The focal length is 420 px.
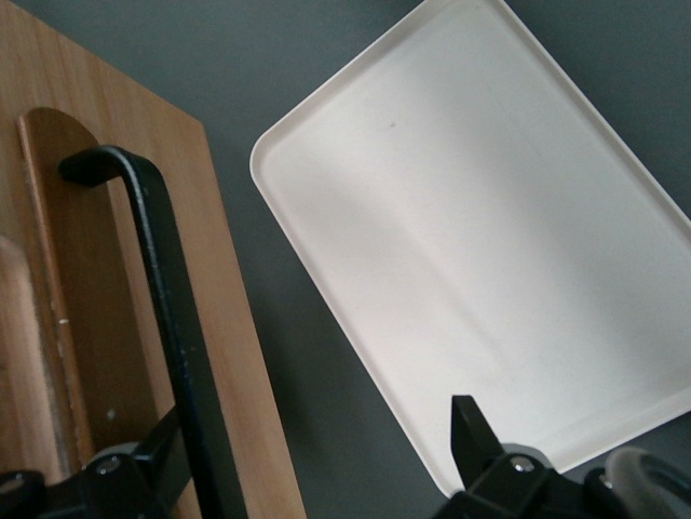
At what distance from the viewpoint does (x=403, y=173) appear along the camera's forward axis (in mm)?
368

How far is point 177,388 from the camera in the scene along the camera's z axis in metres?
0.116

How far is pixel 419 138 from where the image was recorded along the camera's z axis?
1.198ft

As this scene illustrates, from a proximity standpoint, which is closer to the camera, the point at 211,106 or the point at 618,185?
the point at 618,185

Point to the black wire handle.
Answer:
[163, 293]

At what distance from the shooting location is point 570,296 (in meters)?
0.325

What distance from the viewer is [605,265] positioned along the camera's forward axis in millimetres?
319

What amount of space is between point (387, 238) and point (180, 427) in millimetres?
274

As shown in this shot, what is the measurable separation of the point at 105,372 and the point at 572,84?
0.365m

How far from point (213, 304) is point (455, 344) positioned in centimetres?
21.6

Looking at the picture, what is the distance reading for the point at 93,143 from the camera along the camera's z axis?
0.165 m

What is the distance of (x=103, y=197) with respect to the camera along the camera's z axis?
160 mm

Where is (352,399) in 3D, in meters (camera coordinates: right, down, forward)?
(0.002, 0.125, 0.374)

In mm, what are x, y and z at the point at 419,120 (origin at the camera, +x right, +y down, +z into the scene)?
(61, -123, 366)

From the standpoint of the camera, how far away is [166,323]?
0.119 m

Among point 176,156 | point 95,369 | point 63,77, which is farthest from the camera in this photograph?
point 176,156

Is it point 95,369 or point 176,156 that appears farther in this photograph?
point 176,156

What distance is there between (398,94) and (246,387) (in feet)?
0.931
